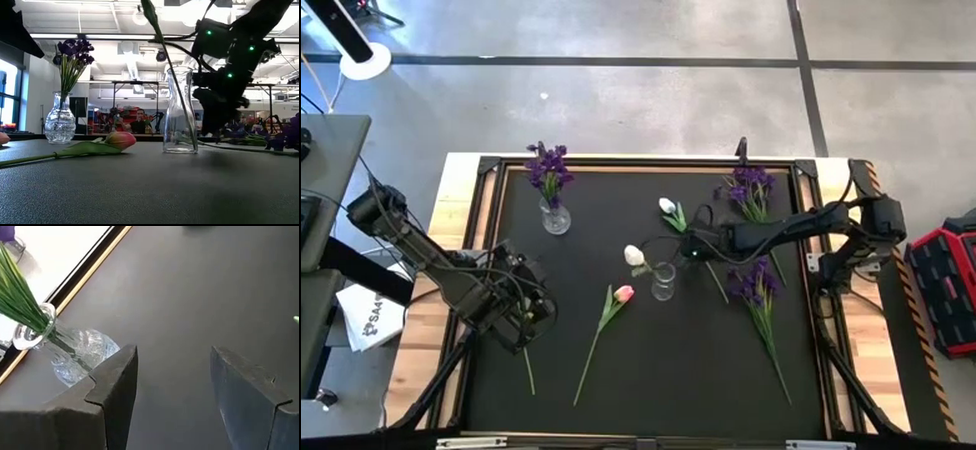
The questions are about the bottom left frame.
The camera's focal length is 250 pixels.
TCP lateral offset to the purple vase near column 72, row 354:
left: 92 millimeters
depth of the purple vase near column 72, row 354:
248 millimeters
